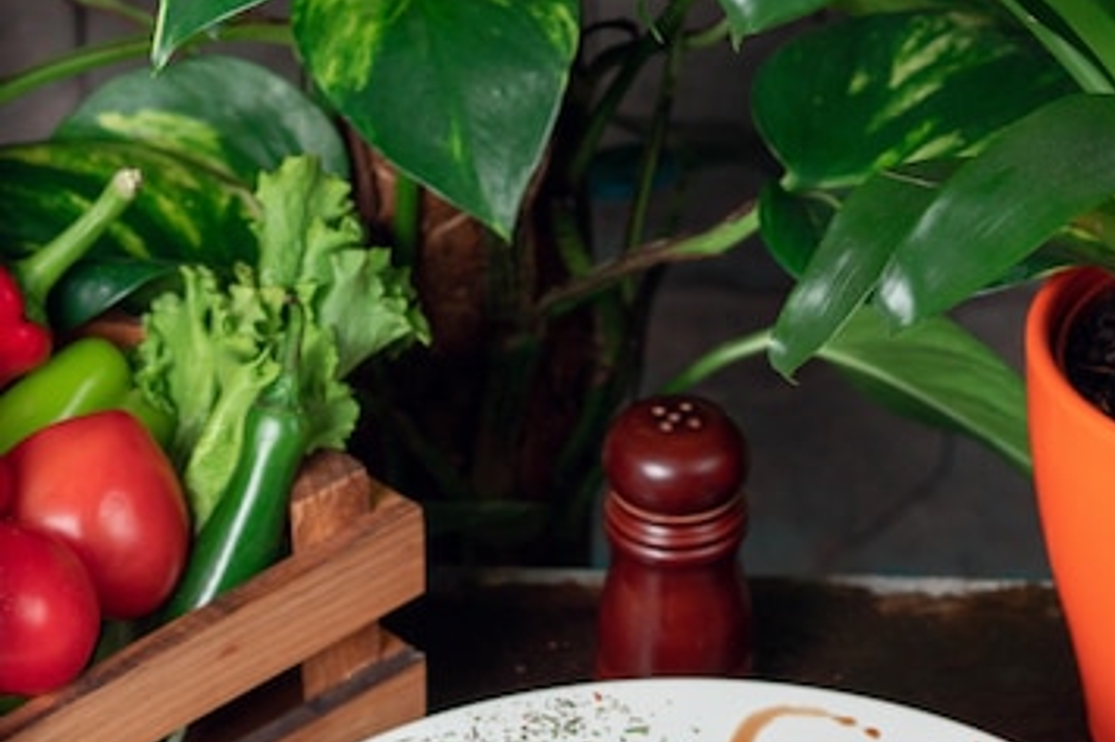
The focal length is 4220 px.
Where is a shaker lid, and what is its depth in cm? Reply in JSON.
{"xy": [674, 455], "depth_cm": 113.0}
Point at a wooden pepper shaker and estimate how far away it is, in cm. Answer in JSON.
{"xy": [674, 543], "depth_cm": 114.6}
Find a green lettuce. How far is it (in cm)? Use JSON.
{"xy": [252, 327], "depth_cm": 112.5}
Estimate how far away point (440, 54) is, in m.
1.094
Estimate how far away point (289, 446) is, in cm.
110.6
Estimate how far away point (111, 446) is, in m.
1.103
